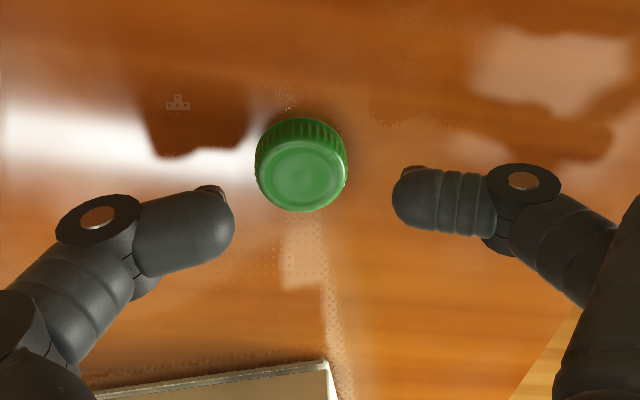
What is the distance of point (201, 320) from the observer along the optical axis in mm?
183

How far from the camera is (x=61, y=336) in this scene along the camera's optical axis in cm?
9.1

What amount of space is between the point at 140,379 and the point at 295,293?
84mm

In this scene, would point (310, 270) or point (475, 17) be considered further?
point (310, 270)

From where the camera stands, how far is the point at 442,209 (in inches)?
4.33

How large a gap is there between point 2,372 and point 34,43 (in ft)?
0.269

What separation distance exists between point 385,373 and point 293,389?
44 mm

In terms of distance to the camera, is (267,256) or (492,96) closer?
(492,96)

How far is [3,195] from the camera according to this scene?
0.475ft

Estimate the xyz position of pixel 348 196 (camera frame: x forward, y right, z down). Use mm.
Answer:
(151, 9, -1)

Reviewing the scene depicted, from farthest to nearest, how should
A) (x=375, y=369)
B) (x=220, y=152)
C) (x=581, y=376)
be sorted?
(x=375, y=369)
(x=220, y=152)
(x=581, y=376)

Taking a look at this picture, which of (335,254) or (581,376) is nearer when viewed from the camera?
(581,376)

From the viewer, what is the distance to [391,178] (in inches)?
5.82

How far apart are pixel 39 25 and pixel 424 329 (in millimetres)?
165

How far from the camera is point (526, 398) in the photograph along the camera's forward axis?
1617mm

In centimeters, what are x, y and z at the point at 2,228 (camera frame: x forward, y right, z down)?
(15.2, -10.2, 0.9)

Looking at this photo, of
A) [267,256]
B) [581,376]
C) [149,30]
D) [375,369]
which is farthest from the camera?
[375,369]

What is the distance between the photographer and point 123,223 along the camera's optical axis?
0.352ft

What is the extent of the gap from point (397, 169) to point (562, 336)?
151.7 centimetres

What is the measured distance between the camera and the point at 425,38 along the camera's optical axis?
0.123 meters

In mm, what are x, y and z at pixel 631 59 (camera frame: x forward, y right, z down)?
(129, 84, -38)

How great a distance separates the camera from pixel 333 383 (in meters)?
0.207

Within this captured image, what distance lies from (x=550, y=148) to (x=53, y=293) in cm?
13.7
